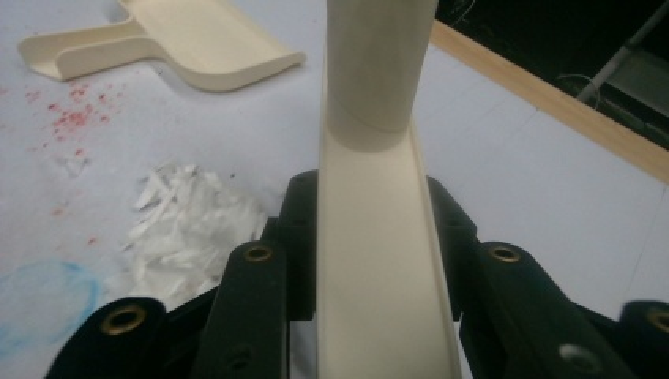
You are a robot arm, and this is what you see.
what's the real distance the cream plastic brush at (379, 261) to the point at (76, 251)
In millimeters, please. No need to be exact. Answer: 177
